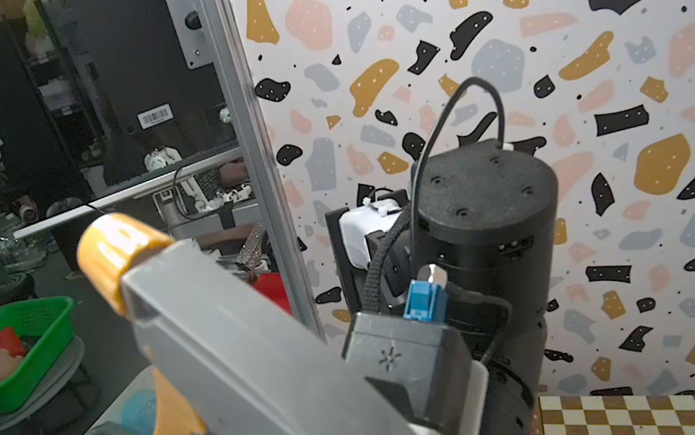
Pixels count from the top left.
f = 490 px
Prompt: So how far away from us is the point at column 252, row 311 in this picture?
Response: 7.4 cm

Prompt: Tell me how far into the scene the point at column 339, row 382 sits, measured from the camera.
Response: 6.8 cm

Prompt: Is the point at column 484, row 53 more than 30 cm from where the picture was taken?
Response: yep

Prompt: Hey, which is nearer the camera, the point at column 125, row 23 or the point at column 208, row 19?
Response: the point at column 208, row 19

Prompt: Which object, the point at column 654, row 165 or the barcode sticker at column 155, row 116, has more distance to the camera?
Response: the barcode sticker at column 155, row 116

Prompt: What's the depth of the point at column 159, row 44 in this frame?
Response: 74.8 cm

